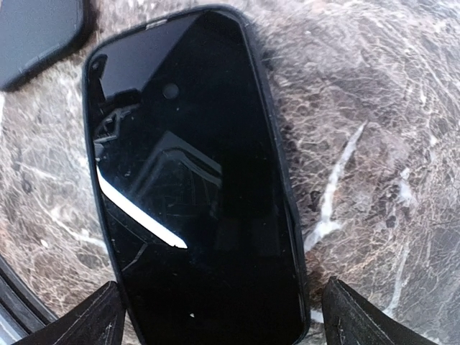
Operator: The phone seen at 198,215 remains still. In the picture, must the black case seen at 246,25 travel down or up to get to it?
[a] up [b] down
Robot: b
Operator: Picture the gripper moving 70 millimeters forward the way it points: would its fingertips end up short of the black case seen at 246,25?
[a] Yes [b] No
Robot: b
